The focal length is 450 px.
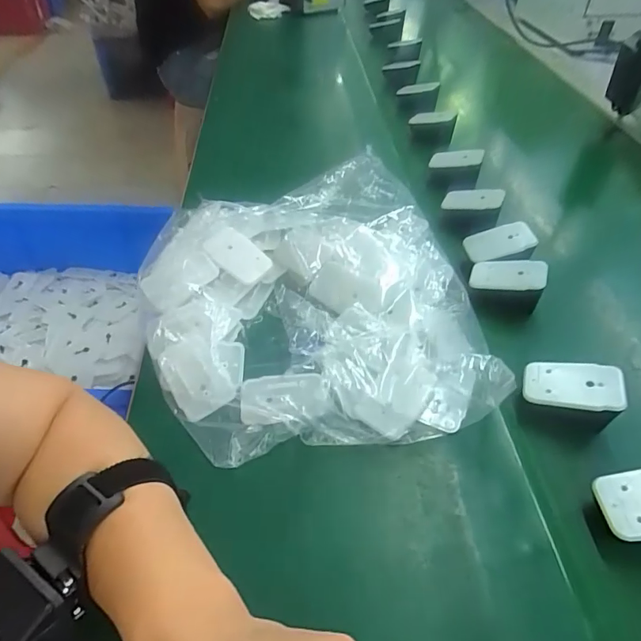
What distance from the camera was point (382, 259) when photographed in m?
0.441

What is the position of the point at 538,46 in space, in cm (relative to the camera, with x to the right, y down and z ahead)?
(40.6, -51.0, 84.6)

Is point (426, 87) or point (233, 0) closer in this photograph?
point (426, 87)

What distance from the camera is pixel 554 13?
3.626 feet

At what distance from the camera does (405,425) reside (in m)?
0.346

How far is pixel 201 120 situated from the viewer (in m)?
1.428

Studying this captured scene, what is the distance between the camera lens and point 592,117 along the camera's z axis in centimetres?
88.4

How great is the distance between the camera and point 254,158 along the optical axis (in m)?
1.405

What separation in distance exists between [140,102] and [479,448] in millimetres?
2185

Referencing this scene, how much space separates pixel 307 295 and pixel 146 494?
236 mm

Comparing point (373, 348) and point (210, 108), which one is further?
point (210, 108)

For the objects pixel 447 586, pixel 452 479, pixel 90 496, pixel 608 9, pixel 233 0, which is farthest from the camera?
pixel 233 0

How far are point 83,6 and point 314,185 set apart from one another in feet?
6.984

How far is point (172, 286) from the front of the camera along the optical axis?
16.89 inches

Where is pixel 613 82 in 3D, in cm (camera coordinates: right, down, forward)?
(43.6, -35.4, 67.5)

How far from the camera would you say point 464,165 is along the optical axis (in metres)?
0.582

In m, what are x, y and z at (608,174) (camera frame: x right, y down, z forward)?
(0.458, -0.232, 0.723)

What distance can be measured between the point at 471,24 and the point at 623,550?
3.834 feet

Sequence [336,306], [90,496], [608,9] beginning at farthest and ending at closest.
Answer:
1. [608,9]
2. [336,306]
3. [90,496]

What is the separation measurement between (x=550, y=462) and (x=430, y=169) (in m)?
0.399

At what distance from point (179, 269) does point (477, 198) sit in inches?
13.49

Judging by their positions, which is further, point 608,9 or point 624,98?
point 608,9

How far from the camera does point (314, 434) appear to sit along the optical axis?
0.337 metres
